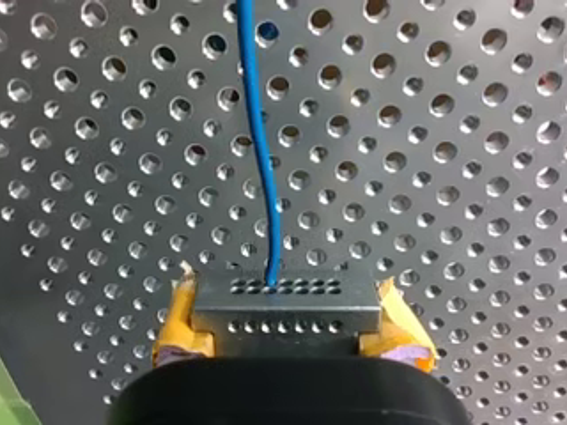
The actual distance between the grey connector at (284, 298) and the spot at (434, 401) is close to 4.7 cm.
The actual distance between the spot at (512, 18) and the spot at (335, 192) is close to 9.2 cm.
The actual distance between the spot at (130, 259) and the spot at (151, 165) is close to 4.9 cm.
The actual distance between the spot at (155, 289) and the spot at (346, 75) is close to 13.5 cm.
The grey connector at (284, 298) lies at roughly 11.8 cm from the camera.
